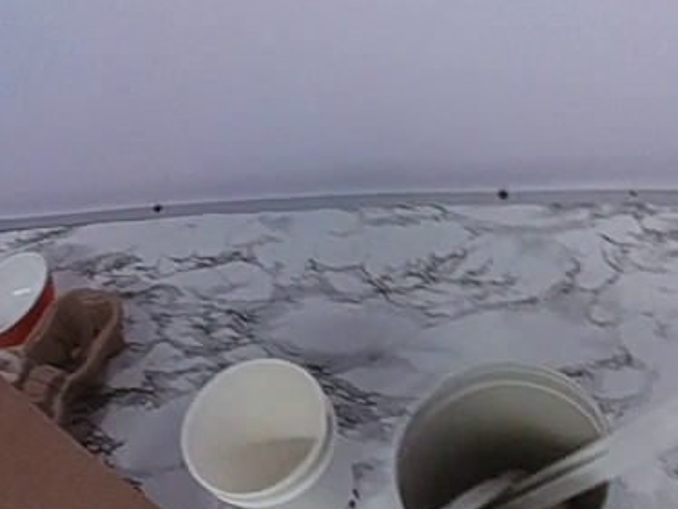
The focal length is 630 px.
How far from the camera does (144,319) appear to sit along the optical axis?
0.606 meters

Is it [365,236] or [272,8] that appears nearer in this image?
[272,8]

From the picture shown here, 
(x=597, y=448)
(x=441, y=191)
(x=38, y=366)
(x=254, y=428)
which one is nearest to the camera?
(x=597, y=448)

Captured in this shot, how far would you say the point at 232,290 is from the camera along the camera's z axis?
0.599 metres

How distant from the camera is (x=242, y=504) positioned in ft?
1.042

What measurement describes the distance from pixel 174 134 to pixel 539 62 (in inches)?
15.27

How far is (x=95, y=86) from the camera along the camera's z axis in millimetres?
639

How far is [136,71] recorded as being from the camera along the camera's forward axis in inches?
24.18

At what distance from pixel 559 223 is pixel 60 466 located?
0.457m

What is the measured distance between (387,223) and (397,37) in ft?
0.595

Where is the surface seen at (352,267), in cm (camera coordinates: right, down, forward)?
(1.3, 1.2, 58.0)

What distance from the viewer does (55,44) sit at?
605mm

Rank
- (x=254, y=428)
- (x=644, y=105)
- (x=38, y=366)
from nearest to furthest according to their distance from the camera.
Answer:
(x=254, y=428) → (x=644, y=105) → (x=38, y=366)

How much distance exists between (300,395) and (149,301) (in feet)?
1.007

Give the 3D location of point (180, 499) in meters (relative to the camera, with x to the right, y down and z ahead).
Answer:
(-0.129, 0.189, 0.458)

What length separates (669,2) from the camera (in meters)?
0.428

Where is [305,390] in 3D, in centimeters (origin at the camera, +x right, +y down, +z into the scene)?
(-2.0, 7.9, 36.0)

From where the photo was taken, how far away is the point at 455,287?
1.748 feet

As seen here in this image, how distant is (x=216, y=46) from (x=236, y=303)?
246 millimetres

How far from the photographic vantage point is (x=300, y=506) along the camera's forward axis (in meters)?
0.335

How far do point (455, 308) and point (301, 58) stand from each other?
26.8 cm

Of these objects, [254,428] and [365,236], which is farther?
[365,236]

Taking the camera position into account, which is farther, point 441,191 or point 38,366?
point 441,191
